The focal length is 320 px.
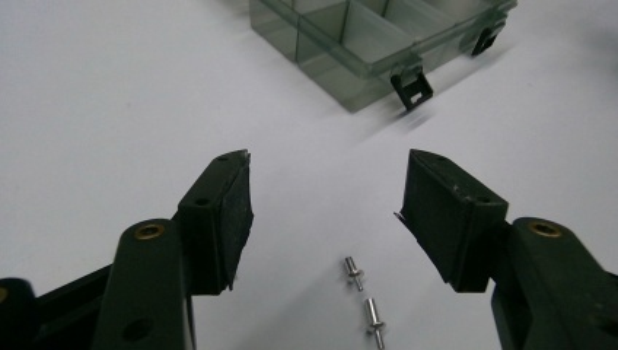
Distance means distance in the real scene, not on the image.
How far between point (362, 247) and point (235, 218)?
0.095 metres

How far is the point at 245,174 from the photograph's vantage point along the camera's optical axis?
97mm

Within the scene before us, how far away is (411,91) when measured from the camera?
21.4 cm

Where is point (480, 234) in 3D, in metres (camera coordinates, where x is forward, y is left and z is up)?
(0.076, -0.041, -0.014)

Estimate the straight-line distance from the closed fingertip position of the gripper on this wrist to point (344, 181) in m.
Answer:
0.076

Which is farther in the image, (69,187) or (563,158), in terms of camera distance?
(563,158)

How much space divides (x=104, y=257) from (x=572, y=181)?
0.279m

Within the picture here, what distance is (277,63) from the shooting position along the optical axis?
0.799ft

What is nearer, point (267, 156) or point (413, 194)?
point (413, 194)

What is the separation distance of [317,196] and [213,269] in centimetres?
10.7

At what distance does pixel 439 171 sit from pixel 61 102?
224 millimetres

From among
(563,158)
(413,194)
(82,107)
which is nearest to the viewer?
(413,194)

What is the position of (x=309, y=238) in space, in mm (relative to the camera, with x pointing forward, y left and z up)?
(163, 0, -33)

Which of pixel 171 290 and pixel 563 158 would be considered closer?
pixel 171 290

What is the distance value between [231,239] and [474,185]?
2.54 inches

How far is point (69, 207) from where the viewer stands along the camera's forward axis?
158 mm

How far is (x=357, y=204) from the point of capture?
0.178 m

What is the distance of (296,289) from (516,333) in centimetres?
9.8

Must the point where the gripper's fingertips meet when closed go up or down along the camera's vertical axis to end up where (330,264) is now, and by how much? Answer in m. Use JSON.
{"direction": "down", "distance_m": 0.042}

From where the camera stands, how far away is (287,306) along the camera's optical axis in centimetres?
14.3

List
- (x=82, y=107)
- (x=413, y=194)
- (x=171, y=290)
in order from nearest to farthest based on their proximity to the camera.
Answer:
(x=171, y=290), (x=413, y=194), (x=82, y=107)

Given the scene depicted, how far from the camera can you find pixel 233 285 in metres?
0.146

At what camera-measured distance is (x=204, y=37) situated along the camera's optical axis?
0.253 m

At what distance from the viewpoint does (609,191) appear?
0.207 m

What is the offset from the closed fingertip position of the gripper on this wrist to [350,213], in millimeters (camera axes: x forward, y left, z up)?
(63, -13, -19)

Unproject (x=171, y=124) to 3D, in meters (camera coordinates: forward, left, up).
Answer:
(0.196, 0.086, 0.031)

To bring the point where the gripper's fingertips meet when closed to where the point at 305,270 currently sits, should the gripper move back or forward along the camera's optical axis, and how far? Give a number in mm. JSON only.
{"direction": "forward", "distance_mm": 42}
